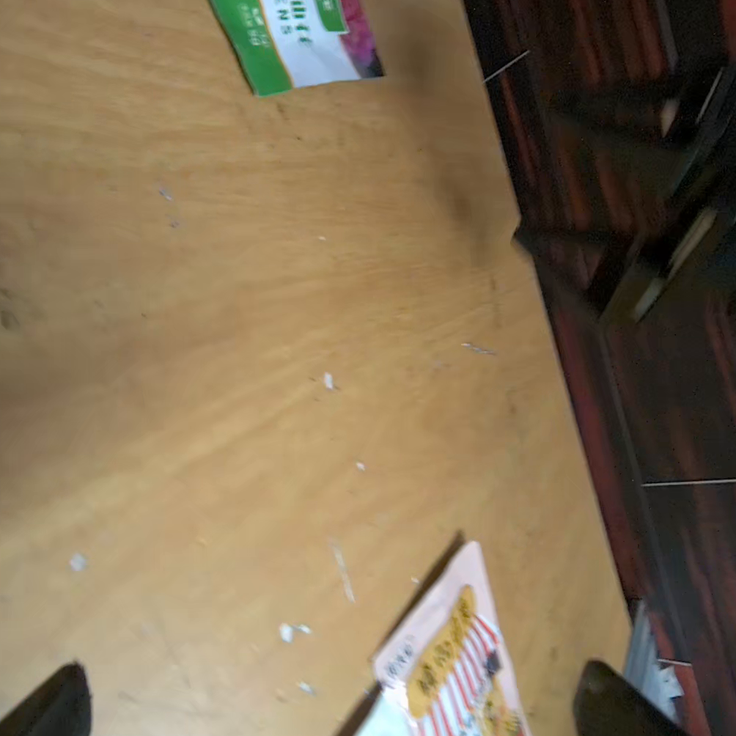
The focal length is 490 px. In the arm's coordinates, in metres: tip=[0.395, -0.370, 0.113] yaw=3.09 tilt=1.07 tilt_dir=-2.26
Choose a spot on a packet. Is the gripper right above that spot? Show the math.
Packet: at (445, 674)
Going straight down, the gripper lands at: (103, 644)
Offset right in the image ≈ 0.199 m
Offset up in the image ≈ -0.030 m
Image right, in the arm's axes = (cos(yaw), sin(yaw)) = (cos(3.09), sin(3.09)) = (-0.999, 0.052)
Image up, in the arm's axes = (-sin(yaw), cos(yaw)) = (-0.052, -0.999)
Move = offset right × image right + offset up × image up = 0.199 × (-0.999, 0.052) + (-0.030) × (-0.052, -0.999) = (-0.197, 0.040) m
Target = tip + move = (0.395, -0.370) + (-0.197, 0.040) = (0.198, -0.330) m
Distance to move = √((-0.197)² + 0.040²) = 0.201 m
Lined up (within 0.02 m)? 0.201 ≥ 0.02, so no
